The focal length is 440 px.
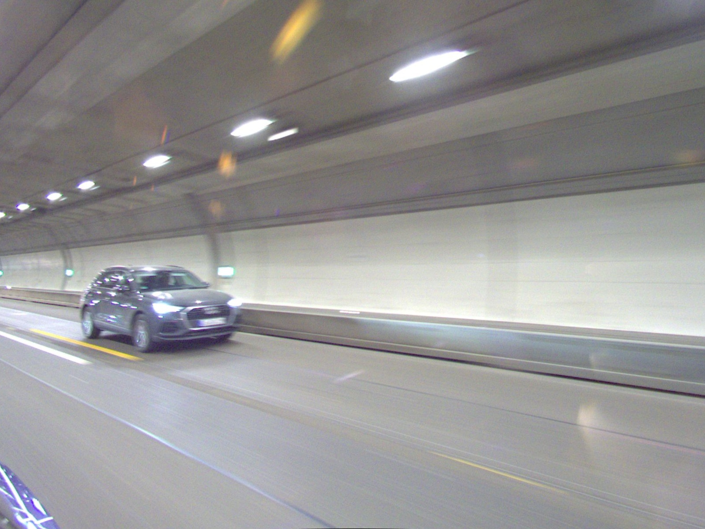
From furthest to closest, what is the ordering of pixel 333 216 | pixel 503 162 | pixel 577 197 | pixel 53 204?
pixel 53 204 → pixel 333 216 → pixel 503 162 → pixel 577 197

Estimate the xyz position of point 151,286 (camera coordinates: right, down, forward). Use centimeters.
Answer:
(-464, 50, 1022)

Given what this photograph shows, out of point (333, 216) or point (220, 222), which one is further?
point (220, 222)

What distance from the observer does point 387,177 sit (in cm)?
1282

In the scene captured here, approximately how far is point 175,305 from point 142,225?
15856 millimetres

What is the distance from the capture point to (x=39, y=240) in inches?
1370

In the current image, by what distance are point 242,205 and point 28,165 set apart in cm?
743

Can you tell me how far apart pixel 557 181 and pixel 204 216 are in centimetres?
1468

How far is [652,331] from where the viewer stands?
346 inches

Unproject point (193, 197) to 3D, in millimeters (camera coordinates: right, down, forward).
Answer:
(-6886, -2806, 19106)

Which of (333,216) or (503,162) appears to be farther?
(333,216)

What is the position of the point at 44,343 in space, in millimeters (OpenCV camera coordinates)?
(-6337, 1585, 9125)

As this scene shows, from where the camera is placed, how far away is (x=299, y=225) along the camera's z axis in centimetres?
1601

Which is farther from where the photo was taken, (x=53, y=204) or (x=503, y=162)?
(x=53, y=204)

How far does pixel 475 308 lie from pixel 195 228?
14.0 metres

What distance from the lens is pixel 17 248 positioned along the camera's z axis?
130 feet

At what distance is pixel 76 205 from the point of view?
22.7 m

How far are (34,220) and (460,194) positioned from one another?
30.1 meters

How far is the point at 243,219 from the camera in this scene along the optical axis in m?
17.8

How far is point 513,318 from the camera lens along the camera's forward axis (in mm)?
10842

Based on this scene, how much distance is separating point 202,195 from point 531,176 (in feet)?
43.9

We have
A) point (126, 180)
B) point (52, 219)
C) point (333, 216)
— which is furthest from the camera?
point (52, 219)

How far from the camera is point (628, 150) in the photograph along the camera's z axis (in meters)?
9.01
